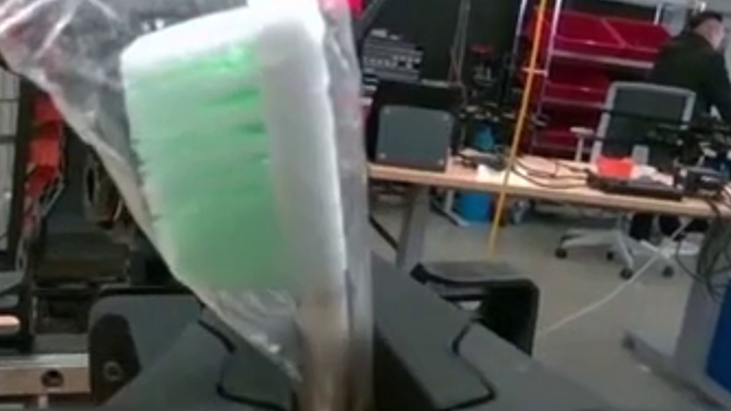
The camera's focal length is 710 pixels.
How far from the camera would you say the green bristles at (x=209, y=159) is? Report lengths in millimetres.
~67 mm
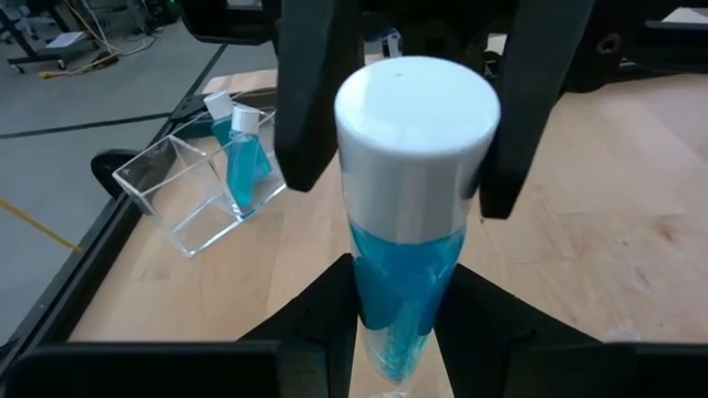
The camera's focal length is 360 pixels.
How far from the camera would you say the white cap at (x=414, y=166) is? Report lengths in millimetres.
~51 mm
